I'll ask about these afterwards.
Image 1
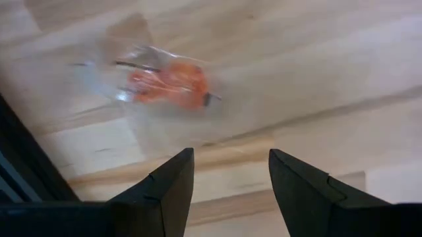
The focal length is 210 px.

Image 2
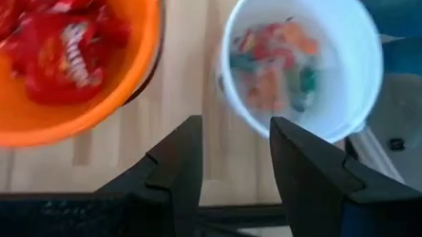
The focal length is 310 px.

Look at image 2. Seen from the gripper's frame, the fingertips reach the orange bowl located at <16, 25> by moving 0.172 meters to the left, 0.007 meters up and 0.157 meters forward.
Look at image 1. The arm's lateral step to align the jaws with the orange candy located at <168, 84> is 0.034 meters to the left.
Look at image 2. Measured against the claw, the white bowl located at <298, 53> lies right.
